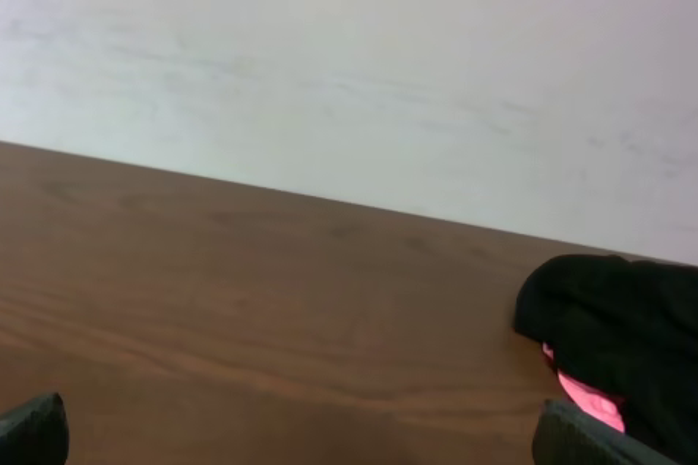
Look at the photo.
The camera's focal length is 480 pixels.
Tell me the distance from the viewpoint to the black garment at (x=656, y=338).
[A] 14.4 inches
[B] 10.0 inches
A
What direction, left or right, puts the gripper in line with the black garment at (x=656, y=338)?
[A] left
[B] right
B
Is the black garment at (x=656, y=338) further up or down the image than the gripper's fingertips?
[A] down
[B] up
B
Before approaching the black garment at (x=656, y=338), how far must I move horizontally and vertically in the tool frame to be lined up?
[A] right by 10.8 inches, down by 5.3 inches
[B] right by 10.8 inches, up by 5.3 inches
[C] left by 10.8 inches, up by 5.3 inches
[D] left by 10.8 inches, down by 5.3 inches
A
